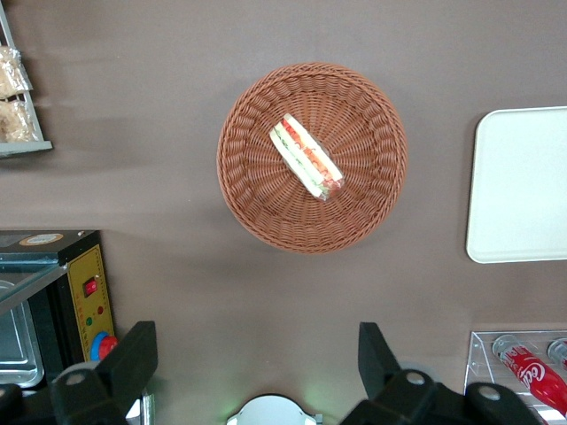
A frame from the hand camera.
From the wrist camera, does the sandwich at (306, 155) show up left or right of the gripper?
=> Hmm, right.
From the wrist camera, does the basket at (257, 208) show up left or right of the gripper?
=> Hmm, left.
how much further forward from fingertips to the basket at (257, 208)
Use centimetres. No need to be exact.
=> Estimated 42 cm.
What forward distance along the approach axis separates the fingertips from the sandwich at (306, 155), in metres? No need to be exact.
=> About 0.34 m, forward only.
